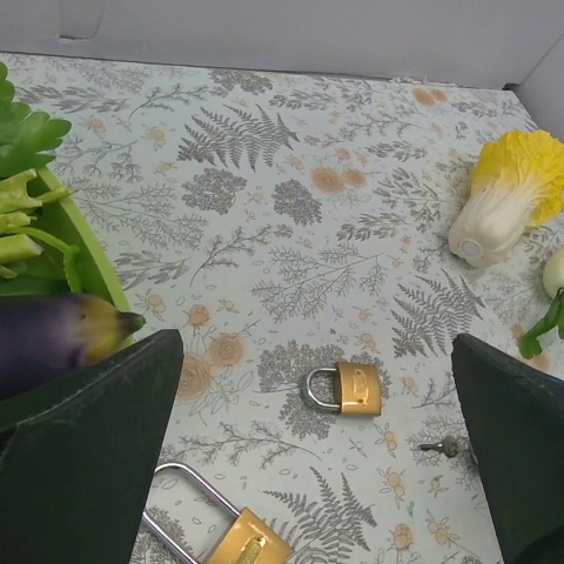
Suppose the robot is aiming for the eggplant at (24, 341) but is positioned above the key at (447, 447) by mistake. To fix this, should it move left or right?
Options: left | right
left

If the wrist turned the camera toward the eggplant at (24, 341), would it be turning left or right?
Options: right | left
left

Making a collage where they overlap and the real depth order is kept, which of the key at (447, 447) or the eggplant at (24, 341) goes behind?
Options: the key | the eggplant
the key

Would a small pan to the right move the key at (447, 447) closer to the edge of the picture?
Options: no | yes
no

